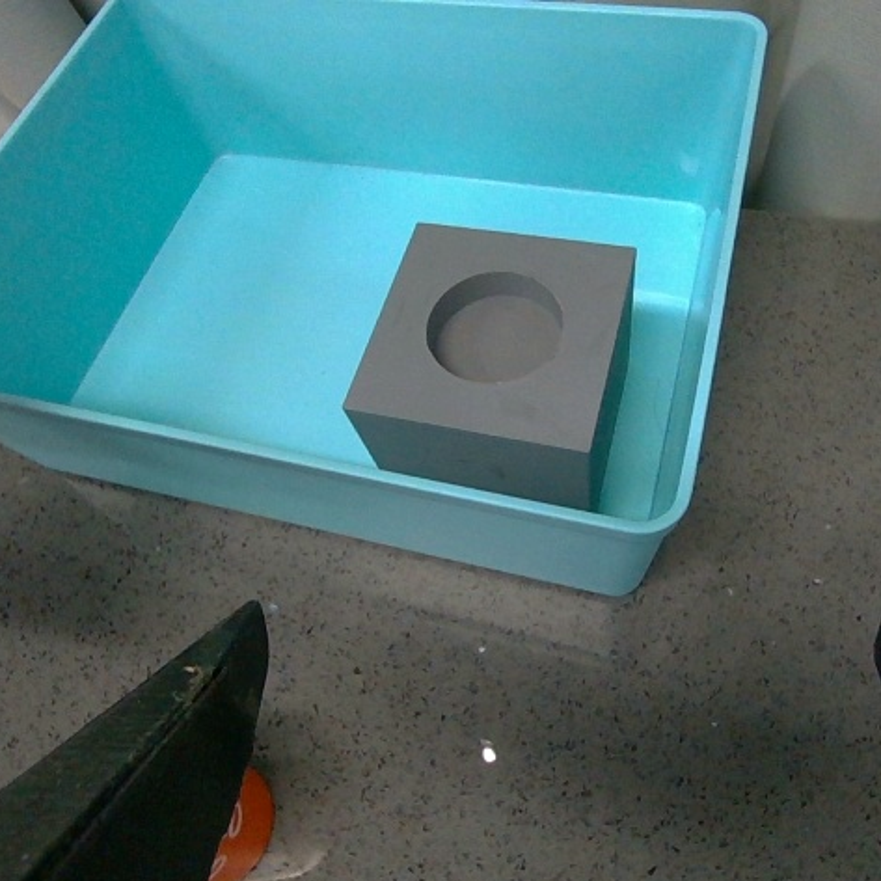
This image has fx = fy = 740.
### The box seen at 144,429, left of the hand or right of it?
Confirmed: left.

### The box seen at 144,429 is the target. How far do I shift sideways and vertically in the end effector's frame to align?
You'd move 12.7 centimeters to the left and 4.6 centimeters down.

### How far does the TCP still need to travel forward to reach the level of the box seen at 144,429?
About 14.3 centimeters along the axis.

